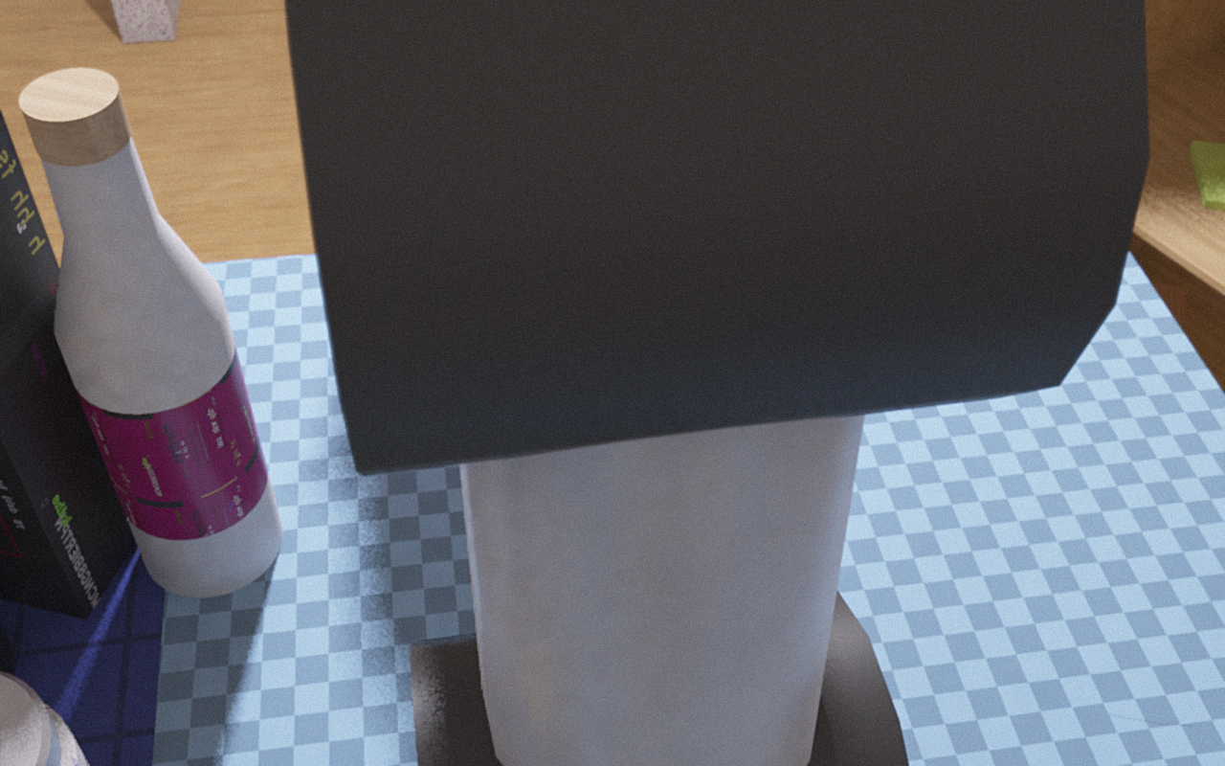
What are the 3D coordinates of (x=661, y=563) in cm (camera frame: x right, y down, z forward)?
(0.9, 3.2, 23.3)

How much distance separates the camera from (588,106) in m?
0.17

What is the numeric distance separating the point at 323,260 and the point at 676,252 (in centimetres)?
4.7

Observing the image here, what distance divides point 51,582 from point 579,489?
0.38 m

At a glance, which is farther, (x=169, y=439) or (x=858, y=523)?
(x=858, y=523)

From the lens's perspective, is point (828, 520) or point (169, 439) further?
point (169, 439)

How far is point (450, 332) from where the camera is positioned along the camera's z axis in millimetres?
177

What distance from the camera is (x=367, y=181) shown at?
16.6 centimetres

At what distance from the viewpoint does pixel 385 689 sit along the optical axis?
52.6 centimetres

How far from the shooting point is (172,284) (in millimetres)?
454

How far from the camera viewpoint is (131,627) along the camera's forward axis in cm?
54.3

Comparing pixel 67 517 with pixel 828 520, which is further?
pixel 67 517

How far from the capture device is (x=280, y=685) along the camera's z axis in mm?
526

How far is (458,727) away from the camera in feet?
1.02

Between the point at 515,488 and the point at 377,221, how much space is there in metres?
0.08

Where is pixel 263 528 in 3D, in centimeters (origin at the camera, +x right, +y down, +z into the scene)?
(-14.8, 6.2, 55.1)

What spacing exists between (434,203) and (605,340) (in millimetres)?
32
